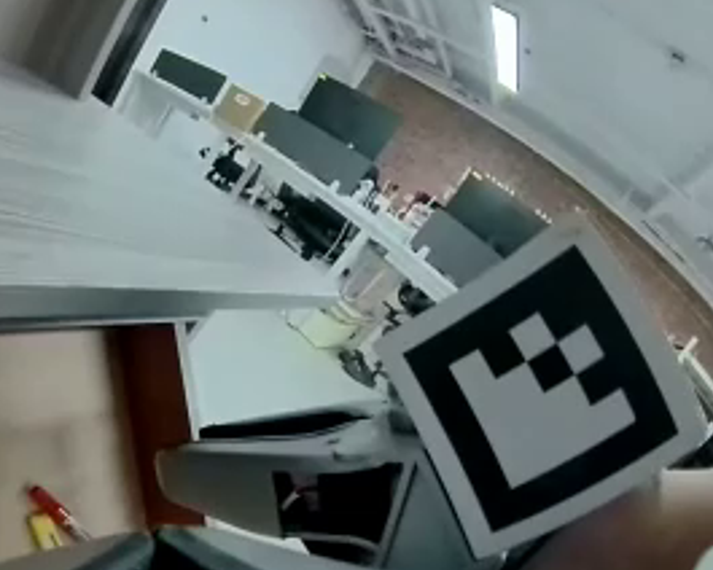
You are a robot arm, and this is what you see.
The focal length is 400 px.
1. Of the two, the red pen at (52, 504) and the spot at pixel (378, 205), which is closest to the camera?
red pen at (52, 504)
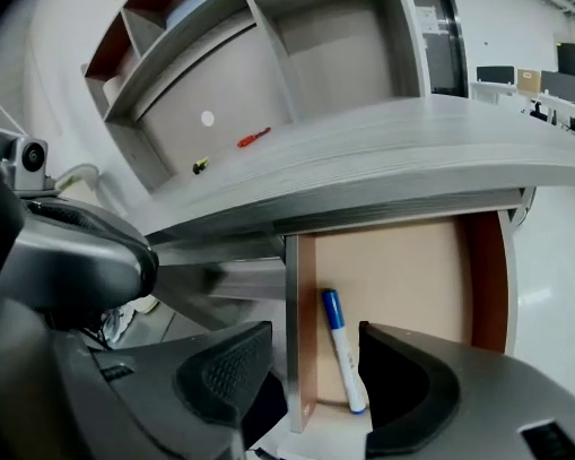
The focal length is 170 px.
2. Of the two, the spot at pixel (259, 293) and the open drawer at (403, 277), which is closest to the camera?
open drawer at (403, 277)
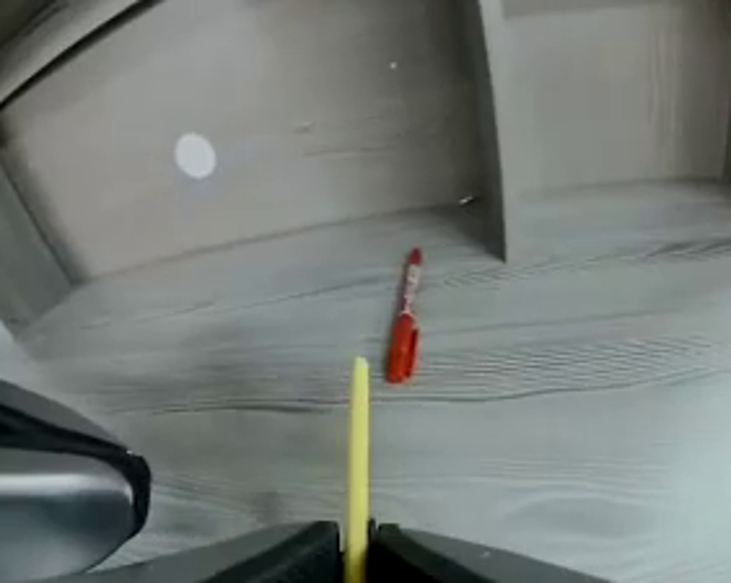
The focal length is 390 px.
3. Of the two, the yellow pen at (356, 470) and the spot at pixel (211, 332), which is closest to the camera?
yellow pen at (356, 470)
